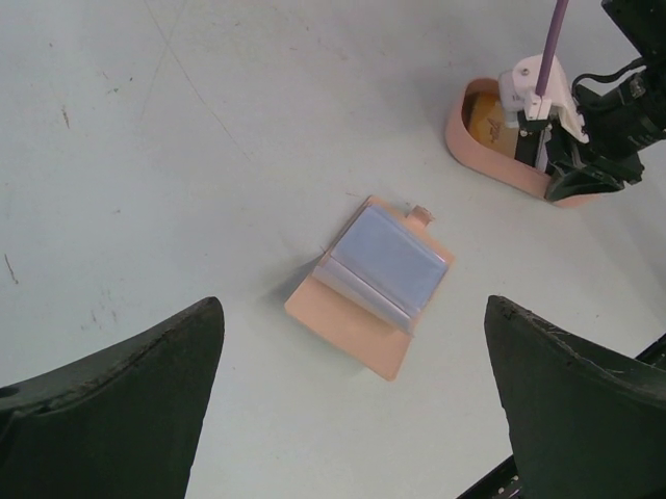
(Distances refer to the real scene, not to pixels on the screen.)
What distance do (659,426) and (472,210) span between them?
42.2 centimetres

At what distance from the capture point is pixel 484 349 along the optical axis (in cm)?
41.2

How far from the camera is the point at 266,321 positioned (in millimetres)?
373

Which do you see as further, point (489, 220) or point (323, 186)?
point (489, 220)

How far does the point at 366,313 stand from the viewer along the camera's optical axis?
36.5cm

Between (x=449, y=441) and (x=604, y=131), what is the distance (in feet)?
0.955

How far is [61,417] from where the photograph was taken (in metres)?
0.070

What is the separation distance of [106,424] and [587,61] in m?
0.723

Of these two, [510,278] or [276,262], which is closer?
[276,262]

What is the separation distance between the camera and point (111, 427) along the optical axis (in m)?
0.084

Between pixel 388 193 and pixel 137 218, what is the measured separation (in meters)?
0.230

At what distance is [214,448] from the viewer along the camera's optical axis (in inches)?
13.04

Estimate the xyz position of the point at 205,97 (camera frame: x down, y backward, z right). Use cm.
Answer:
(-14.6, -43.4, -12.1)

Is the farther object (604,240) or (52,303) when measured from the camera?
(604,240)

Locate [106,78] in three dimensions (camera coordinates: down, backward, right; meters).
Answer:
(-0.155, -0.416, -0.205)

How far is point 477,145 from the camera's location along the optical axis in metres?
0.459

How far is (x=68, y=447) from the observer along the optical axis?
0.072 metres

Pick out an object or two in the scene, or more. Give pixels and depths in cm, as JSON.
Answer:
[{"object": "blue-grey card", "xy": [388, 265], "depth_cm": 40.6}, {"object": "card holder", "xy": [350, 330], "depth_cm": 35.9}]
